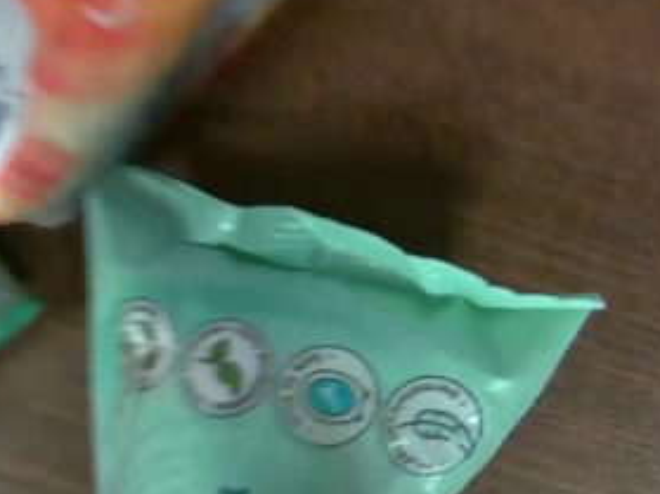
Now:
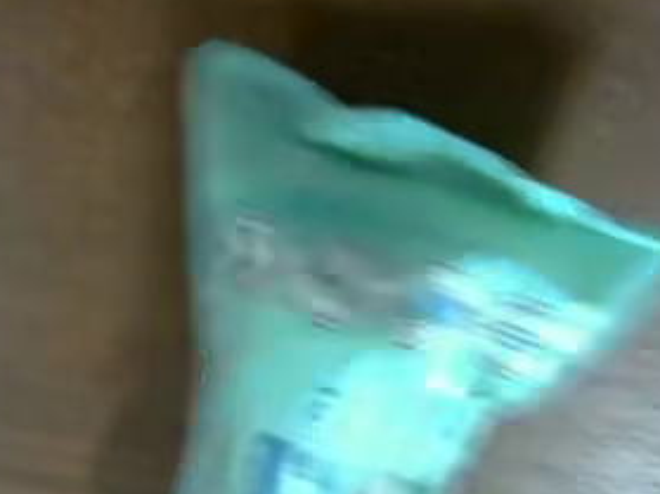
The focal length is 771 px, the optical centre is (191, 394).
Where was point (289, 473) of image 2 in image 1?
moved
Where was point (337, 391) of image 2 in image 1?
moved
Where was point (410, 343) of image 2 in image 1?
moved
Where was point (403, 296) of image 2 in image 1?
moved
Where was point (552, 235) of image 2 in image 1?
moved
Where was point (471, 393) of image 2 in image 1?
moved
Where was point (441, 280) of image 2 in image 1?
moved
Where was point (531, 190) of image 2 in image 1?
moved
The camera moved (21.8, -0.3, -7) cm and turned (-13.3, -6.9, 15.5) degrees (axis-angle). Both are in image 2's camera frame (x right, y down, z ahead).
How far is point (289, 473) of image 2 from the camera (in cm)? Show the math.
Match in image 1: it moved, so can't triangulate
Depth ≈ 12.7 cm
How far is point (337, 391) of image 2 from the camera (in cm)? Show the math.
Match in image 1: it moved, so can't triangulate
Depth ≈ 11.9 cm
